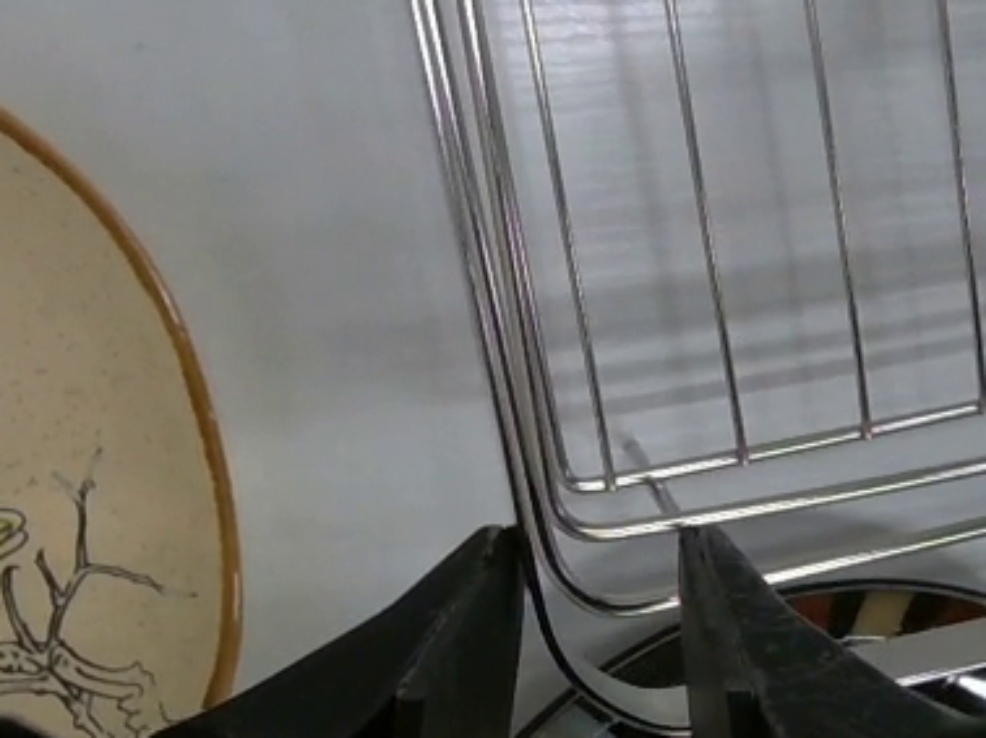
Operator: How far laterally do the gripper fingers have to travel to be aligned with the rack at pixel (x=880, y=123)?
Robot: 6.5 cm to the right.
Operator: Where is the tan plate at pixel (x=16, y=548) left-right relative to the gripper fingers, and how far?
Robot: 12.6 cm to the left.
Operator: In the approach direction, what's the distance between the fingertips and the tan plate at pixel (x=16, y=548)?
Robot: 3.6 cm.
Operator: how far do I still have to push forward to be even with the rack
Robot: 13.0 cm.
